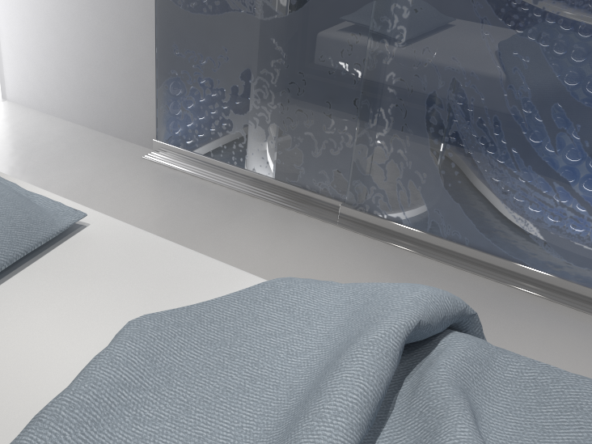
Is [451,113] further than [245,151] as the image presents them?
No

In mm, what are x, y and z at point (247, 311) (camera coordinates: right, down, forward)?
(-114, 211, 1691)

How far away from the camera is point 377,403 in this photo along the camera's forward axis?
1.32 m

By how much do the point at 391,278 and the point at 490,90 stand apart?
759 mm

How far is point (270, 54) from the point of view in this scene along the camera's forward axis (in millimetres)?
2915

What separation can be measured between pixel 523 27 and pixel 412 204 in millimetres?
788

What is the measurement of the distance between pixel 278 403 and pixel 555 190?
153cm

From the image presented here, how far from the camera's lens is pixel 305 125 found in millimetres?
2971

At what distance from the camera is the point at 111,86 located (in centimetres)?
346

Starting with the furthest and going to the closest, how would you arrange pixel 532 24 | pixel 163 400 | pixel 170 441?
1. pixel 532 24
2. pixel 163 400
3. pixel 170 441

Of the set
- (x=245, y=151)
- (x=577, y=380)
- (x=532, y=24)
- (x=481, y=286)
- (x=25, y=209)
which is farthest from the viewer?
(x=245, y=151)

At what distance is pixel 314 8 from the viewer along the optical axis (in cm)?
274

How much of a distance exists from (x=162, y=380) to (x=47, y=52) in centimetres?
264

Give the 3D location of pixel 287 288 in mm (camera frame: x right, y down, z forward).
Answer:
(-22, 164, 1777)

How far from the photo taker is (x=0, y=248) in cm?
174

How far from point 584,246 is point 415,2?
104cm

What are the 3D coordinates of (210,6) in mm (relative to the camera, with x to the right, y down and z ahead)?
(-356, -901, 2961)

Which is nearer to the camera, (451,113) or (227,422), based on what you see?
(227,422)

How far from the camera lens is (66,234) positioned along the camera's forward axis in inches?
77.3

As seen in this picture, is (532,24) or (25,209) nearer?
(25,209)

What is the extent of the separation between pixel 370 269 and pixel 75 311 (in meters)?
1.33

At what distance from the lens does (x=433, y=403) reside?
140 cm

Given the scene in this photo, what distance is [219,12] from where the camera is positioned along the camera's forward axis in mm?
2954
